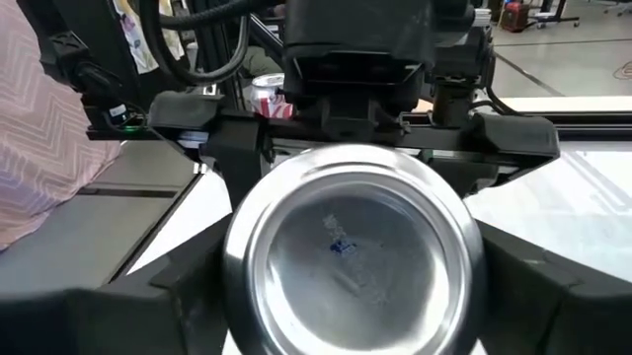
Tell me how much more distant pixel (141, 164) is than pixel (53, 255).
69.1 centimetres

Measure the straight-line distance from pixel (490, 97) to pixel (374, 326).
47.6 centimetres

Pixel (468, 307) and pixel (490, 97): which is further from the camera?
pixel (490, 97)

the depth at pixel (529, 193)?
36.5 centimetres

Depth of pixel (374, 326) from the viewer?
8.1 centimetres

